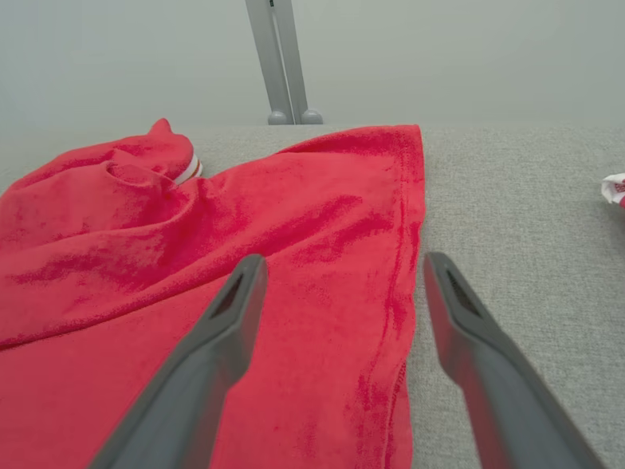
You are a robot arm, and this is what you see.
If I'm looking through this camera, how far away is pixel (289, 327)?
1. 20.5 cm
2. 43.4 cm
1
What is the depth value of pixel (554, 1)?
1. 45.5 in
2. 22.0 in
2
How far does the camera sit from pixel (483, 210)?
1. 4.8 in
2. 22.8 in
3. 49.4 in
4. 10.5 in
4
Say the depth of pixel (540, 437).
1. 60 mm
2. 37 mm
1
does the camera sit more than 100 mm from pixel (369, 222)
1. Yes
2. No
1
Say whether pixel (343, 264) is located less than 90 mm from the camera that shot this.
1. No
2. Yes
1
